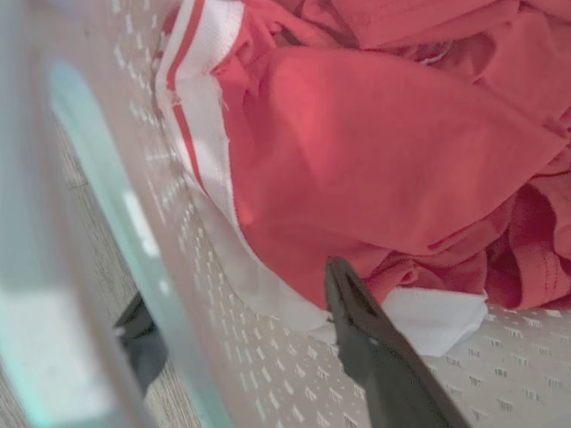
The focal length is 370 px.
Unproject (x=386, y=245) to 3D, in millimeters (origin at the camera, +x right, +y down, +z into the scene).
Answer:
(40, 13, 150)

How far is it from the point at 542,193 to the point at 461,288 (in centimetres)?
5.9

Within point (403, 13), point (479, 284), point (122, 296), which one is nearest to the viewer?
point (403, 13)

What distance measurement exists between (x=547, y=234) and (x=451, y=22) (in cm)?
11.8

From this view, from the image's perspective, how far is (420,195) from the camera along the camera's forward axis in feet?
0.472

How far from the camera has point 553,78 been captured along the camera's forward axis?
0.144 metres

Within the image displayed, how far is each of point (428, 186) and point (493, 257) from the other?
78 millimetres

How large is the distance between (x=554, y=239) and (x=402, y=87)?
0.115 m

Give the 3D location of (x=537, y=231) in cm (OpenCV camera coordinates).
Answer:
(12.5, 0.9, 18.7)

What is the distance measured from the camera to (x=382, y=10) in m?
0.126

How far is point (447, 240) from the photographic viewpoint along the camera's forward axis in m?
0.166

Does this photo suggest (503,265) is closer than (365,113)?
No

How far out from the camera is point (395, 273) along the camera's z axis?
6.41 inches

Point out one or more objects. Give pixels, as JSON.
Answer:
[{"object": "white handle", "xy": [4, 227]}]

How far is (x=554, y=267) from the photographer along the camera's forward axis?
0.184m

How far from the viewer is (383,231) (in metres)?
0.147

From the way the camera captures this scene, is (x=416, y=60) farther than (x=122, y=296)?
No

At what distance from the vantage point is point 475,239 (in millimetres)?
175
